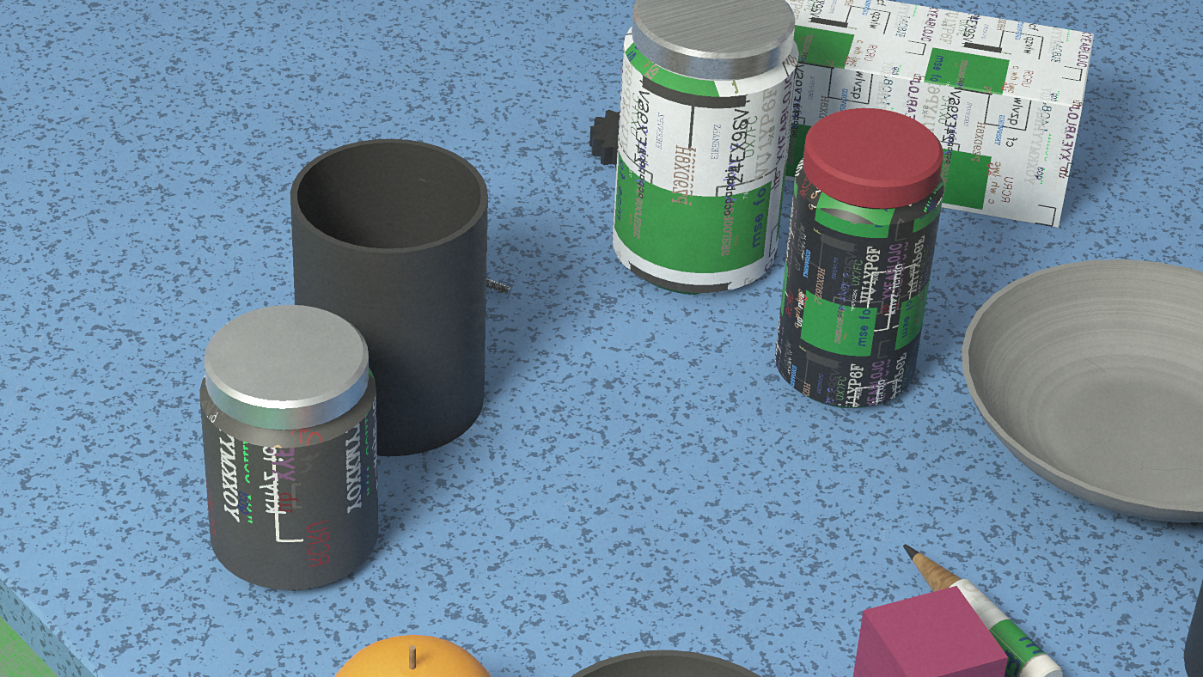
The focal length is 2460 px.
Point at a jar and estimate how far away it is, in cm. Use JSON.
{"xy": [704, 141], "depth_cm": 113.0}
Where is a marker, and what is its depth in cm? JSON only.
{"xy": [994, 620], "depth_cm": 100.4}
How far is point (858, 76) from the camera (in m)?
1.224
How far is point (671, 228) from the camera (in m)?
1.164
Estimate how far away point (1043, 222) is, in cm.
124.9
